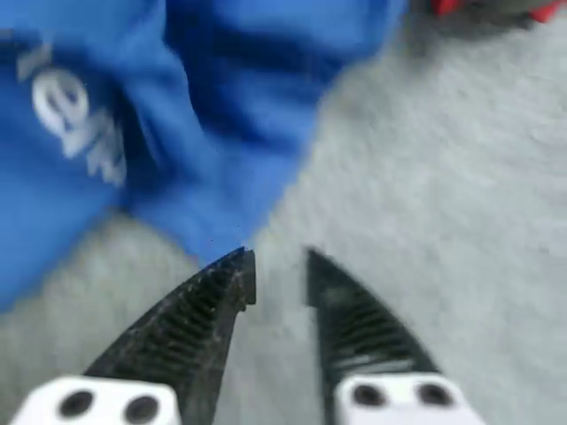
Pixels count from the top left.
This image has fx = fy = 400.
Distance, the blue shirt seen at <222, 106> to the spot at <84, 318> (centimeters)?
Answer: 9.8 centimeters
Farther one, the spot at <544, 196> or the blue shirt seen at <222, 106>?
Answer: The spot at <544, 196>
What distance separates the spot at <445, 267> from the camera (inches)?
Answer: 7.5 inches
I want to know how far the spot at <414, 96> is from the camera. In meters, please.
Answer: 0.180 meters
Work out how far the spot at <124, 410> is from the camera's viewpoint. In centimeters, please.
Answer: 7.1 centimeters
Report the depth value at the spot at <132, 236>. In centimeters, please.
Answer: 15.9 centimeters
